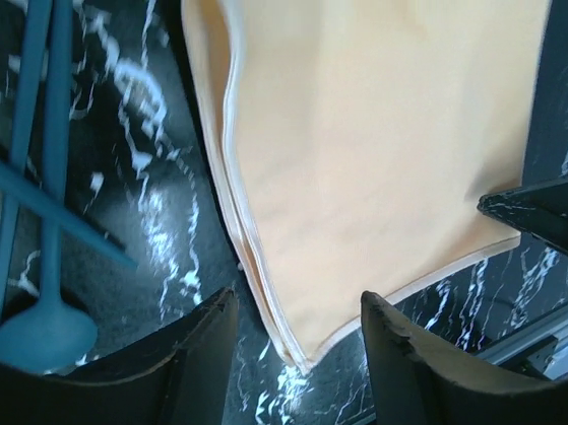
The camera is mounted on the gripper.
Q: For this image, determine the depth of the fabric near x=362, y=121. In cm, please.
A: 23.5
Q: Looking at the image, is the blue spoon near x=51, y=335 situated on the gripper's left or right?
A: left
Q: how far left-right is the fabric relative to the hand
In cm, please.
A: 3.4 to the right
